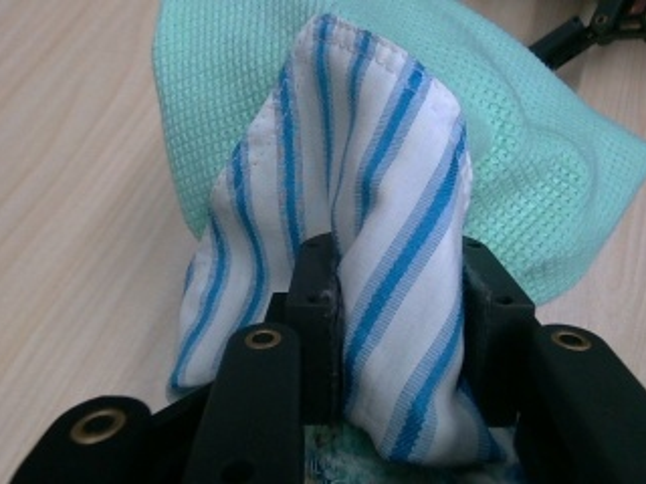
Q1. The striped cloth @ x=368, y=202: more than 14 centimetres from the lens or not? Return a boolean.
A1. false

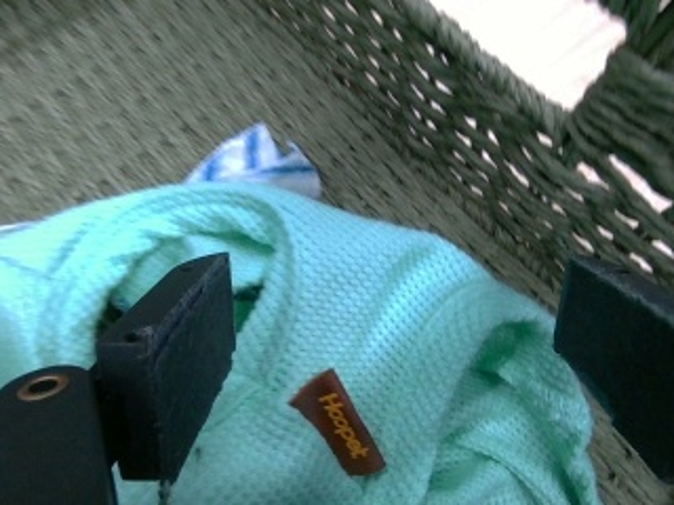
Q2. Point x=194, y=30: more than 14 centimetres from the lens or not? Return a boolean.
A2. true

